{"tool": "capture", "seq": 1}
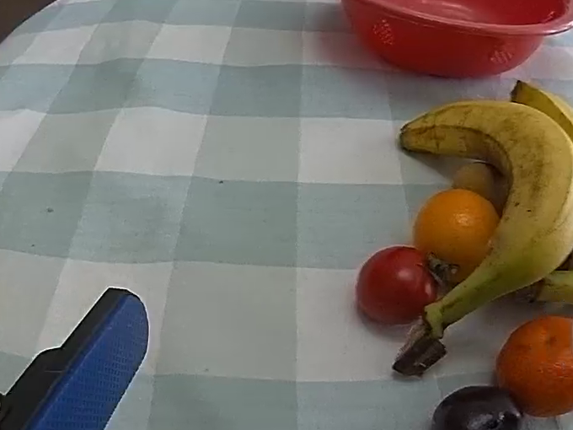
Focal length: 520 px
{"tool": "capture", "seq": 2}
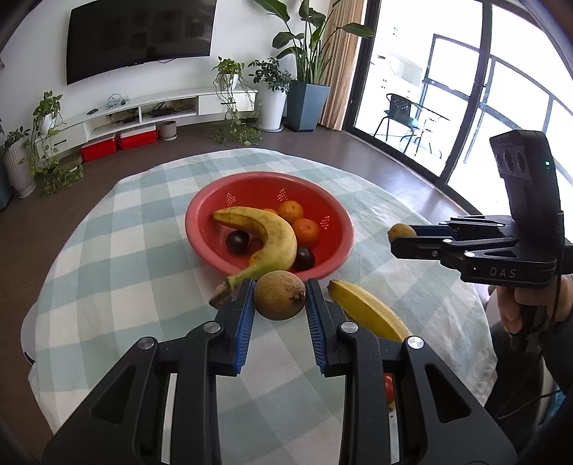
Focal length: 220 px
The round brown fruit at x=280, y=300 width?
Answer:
2.6 cm.
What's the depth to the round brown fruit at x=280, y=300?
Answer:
10.2 cm.
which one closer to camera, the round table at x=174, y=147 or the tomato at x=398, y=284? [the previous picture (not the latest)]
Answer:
The tomato.
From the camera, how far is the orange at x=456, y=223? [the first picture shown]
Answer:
20.9 cm.
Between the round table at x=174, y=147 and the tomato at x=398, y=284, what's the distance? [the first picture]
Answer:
15.0 cm.
